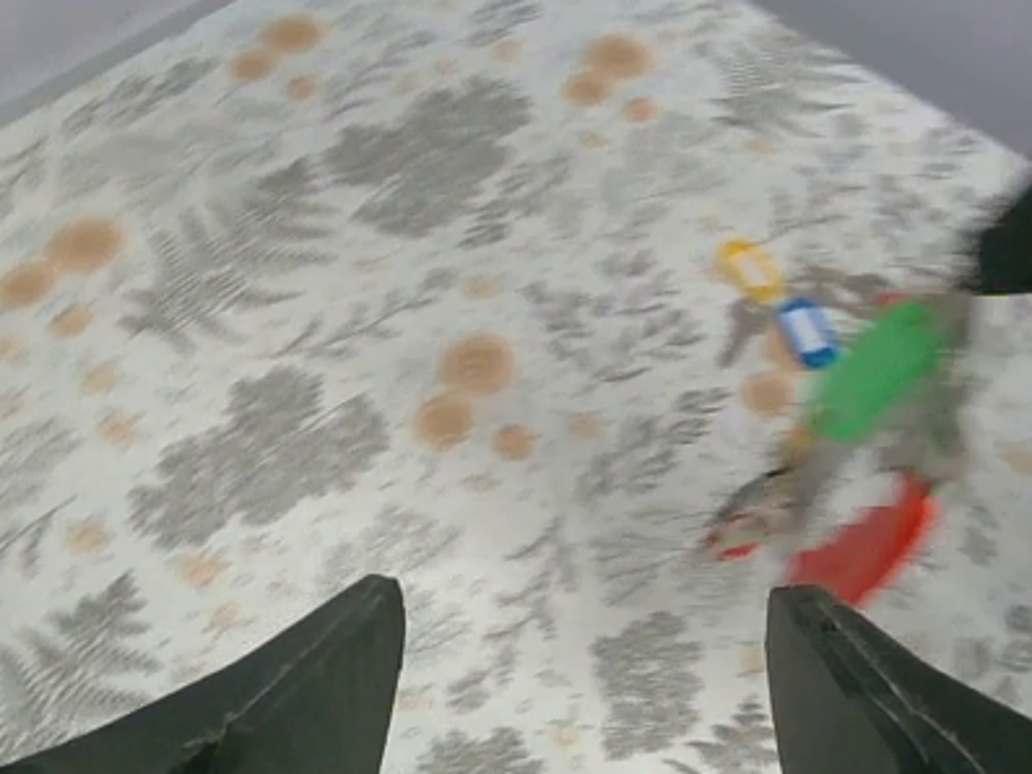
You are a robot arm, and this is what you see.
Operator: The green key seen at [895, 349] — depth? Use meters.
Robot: The distance between the lens and the green key seen at [895, 349] is 0.271 meters.
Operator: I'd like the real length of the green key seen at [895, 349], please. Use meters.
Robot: Physically, the green key seen at [895, 349] is about 0.046 meters in length.
